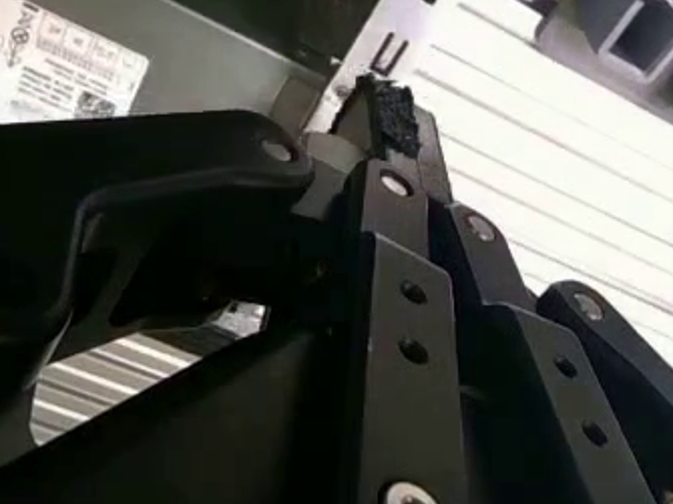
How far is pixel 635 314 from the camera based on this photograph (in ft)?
1.547

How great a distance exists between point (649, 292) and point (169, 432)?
17.22 inches

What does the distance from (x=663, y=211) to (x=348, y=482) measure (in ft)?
1.321

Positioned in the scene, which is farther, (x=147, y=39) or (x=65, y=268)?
(x=147, y=39)

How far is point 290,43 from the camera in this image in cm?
21.8

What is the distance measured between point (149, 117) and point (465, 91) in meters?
0.301

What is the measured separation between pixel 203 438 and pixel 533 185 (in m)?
0.368

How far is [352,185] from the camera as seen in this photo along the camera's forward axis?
0.380 feet

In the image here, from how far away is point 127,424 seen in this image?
7.0cm

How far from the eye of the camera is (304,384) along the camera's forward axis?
0.083m

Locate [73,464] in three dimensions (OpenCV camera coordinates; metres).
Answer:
(-0.020, 0.016, 0.064)

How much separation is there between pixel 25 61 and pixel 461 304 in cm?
15.9

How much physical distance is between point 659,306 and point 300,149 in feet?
1.329

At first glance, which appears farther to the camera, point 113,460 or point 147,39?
point 147,39

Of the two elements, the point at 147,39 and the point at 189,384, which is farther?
the point at 147,39

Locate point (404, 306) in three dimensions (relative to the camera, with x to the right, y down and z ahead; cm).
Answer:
(0.8, 0.6, 8.9)

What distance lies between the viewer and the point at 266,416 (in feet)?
0.253

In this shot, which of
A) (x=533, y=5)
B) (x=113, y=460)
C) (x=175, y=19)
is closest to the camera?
(x=113, y=460)

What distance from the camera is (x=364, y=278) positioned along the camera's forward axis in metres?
0.091

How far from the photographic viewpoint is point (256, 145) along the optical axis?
0.359 ft

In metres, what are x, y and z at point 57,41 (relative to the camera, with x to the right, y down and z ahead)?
(-0.075, -0.057, 0.211)

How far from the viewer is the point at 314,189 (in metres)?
0.117

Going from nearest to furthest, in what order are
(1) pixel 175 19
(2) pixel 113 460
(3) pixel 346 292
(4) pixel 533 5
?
(2) pixel 113 460 → (3) pixel 346 292 → (1) pixel 175 19 → (4) pixel 533 5
